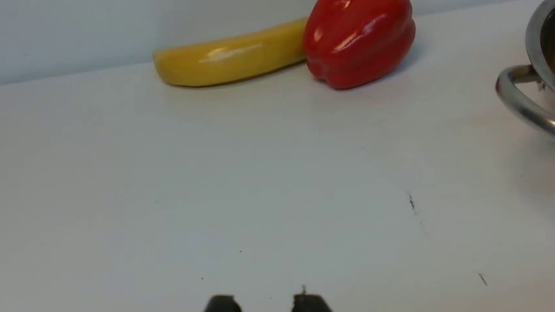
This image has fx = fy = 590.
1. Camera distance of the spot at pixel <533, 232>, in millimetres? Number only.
328
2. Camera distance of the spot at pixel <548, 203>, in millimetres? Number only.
346
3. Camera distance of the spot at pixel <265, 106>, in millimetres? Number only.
470
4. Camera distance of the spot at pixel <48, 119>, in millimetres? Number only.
495
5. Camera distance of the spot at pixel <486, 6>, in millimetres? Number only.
569
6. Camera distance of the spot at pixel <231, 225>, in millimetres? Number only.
360
